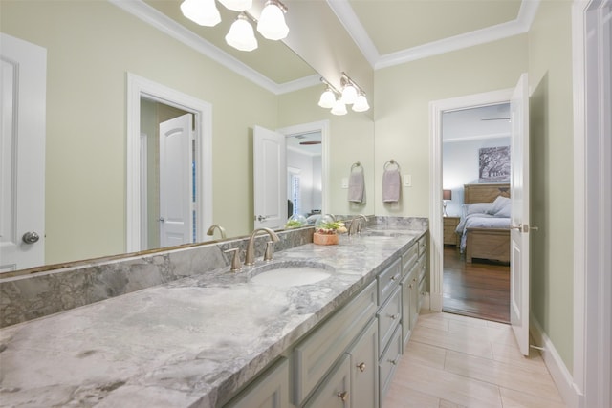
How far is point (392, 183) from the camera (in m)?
2.763
